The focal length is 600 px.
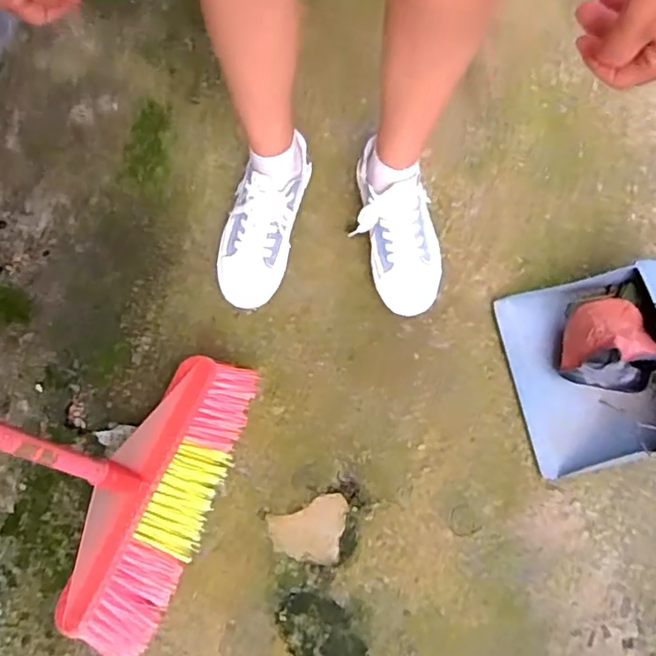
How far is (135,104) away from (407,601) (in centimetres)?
80.3

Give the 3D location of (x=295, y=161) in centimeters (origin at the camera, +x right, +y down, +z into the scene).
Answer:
(-4.3, -22.4, 81.0)

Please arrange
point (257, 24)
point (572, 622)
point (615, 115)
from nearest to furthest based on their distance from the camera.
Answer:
point (257, 24) < point (572, 622) < point (615, 115)

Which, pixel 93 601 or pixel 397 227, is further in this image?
pixel 397 227

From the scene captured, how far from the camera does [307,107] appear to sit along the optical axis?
0.925 m

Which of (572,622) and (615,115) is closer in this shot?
(572,622)

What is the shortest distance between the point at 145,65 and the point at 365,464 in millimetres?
698

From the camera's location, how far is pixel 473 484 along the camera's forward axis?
0.757m

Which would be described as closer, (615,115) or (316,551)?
(316,551)

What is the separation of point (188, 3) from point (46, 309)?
1.867 feet

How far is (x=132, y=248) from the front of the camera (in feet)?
2.776

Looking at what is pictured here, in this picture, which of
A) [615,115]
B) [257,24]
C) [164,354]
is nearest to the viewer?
[257,24]

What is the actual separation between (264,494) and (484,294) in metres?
0.404

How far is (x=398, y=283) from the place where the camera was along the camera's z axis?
0.809 m

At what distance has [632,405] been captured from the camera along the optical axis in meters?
0.783

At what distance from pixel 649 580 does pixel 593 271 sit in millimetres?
403

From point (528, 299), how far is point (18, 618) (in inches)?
29.49

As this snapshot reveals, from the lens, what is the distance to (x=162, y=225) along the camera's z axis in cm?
86.3

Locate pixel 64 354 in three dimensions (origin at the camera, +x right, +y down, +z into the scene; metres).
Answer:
(-0.347, 0.034, 0.790)

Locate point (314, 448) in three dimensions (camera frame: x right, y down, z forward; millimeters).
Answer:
(-18, 156, 775)

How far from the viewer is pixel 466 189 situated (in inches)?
35.58

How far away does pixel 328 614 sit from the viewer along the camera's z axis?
71.2cm

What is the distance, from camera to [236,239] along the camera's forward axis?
81.0 cm
